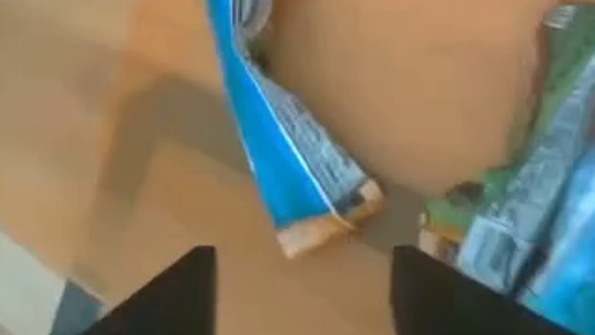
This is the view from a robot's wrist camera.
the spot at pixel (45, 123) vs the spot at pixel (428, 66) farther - the spot at pixel (45, 123)
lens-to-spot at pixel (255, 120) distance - 8.2 inches
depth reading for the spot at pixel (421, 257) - 4.0 inches
